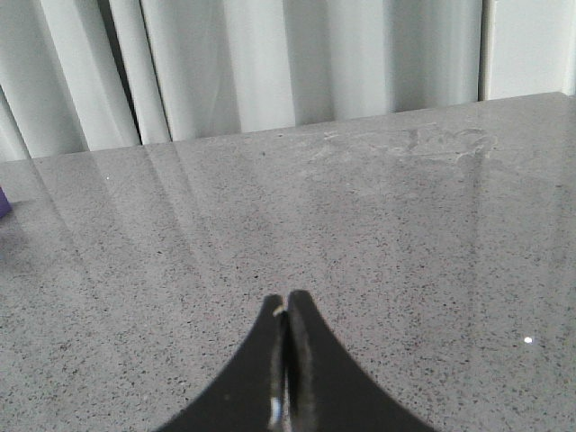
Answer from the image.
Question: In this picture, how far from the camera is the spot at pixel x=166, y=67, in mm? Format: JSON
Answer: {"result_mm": 726}

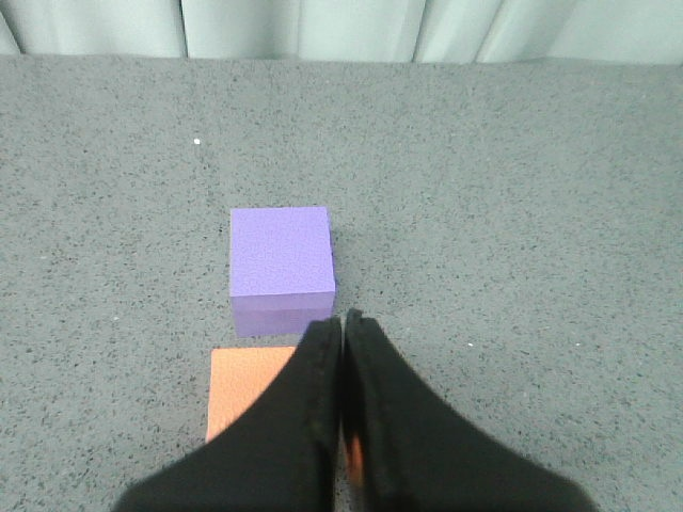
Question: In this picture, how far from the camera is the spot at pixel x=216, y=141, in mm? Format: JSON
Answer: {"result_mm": 436}

